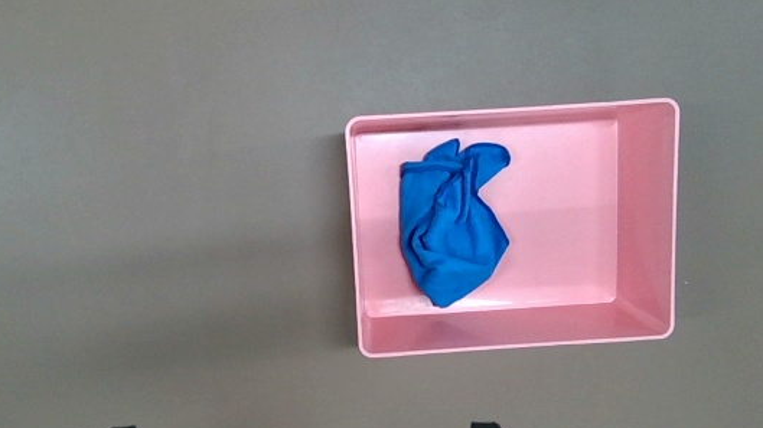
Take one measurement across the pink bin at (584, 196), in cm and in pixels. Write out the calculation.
Physical span: about 33.3 cm
Edge pixels: (354, 237), (674, 219)
Span in pixels = sqrt((674 - 354)^2 + (237 - 219)^2) = 321 px
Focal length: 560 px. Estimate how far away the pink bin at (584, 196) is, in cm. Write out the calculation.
Distance from the camera = focal length * physical span / span in pixels = 560 * 33.3 / 321 = 58.1 cm
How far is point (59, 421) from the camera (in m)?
0.69
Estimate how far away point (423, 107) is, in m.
0.62
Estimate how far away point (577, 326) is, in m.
0.60
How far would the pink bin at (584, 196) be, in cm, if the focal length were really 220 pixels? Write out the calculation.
Distance from the camera = focal length * physical span / span in pixels = 220 * 33.3 / 321 = 22.8 cm
